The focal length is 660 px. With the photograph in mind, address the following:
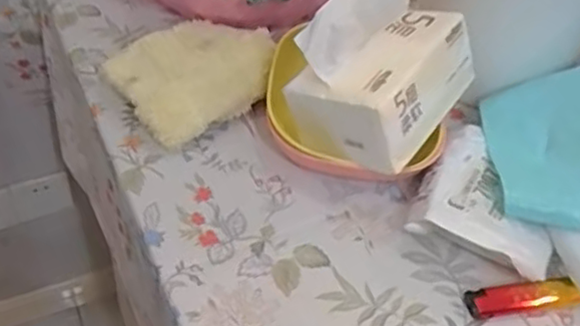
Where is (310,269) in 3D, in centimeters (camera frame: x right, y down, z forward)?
(1.3, 7.5, 47.6)

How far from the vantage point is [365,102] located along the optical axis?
0.462m

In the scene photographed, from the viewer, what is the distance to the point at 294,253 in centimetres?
48.2

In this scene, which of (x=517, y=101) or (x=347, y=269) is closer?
(x=347, y=269)

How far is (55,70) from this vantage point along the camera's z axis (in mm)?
691

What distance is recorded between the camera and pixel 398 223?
51.3 centimetres

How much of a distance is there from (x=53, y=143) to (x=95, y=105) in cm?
38.9

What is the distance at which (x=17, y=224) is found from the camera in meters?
1.005

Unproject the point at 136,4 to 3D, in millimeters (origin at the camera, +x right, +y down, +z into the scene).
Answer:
(-155, -159, 648)

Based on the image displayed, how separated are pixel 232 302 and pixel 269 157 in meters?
0.139

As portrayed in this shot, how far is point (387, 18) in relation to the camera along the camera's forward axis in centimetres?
51.3

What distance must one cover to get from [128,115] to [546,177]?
32.7 centimetres

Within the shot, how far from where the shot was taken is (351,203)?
520 millimetres

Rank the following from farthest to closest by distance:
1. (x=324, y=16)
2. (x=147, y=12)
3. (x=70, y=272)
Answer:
(x=70, y=272) → (x=147, y=12) → (x=324, y=16)

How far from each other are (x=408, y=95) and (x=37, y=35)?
1.563 ft

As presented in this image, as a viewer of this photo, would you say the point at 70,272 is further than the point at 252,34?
Yes

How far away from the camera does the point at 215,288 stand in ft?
1.493

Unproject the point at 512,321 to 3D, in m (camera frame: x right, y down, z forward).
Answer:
(0.147, 0.106, 0.466)

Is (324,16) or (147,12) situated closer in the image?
(324,16)

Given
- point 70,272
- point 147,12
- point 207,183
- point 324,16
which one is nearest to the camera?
point 324,16

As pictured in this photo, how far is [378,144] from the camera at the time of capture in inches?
18.93

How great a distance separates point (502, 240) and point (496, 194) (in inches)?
1.75

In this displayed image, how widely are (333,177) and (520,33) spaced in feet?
0.629
